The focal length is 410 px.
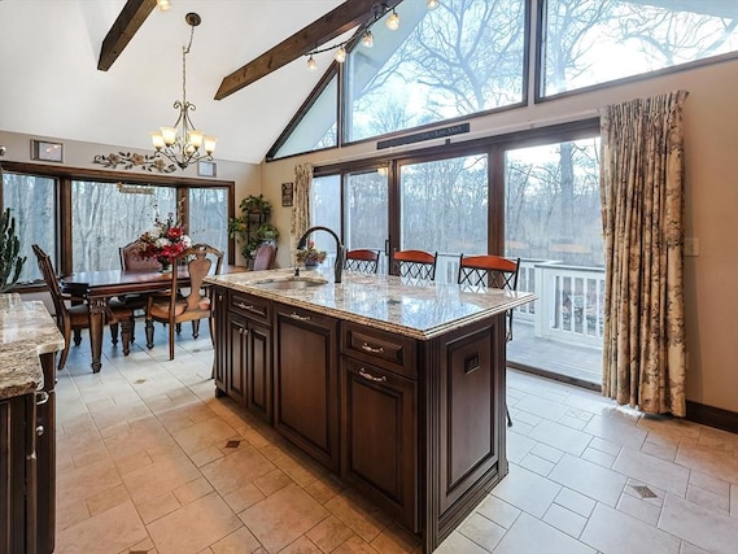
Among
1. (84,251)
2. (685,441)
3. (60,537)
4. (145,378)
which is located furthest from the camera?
(84,251)

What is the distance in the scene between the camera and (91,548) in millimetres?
1687

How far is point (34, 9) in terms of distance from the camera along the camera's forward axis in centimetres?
382

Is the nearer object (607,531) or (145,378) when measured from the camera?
(607,531)

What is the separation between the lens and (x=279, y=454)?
94.1 inches

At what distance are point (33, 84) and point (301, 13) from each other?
3051 mm

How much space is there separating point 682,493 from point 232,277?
295 cm

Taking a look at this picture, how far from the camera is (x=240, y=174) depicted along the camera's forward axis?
22.7ft

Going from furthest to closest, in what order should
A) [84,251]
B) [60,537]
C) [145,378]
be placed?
1. [84,251]
2. [145,378]
3. [60,537]

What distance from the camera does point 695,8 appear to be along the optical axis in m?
2.80

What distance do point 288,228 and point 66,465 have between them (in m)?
4.75

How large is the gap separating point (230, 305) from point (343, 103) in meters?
3.79

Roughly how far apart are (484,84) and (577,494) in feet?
11.7

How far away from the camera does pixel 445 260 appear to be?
4568 mm

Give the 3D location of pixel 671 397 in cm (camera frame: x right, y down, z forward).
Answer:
(208, 83, 277)

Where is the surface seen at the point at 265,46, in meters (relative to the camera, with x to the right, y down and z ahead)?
(-1.27, -2.84, 5.00)

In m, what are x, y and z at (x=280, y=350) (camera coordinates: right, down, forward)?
(-0.51, 0.43, 2.34)

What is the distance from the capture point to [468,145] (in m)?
4.04

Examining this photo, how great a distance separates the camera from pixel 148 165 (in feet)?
19.5

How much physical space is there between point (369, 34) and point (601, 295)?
10.2 feet

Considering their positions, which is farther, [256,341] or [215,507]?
[256,341]

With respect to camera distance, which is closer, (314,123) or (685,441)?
(685,441)

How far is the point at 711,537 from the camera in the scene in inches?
67.3
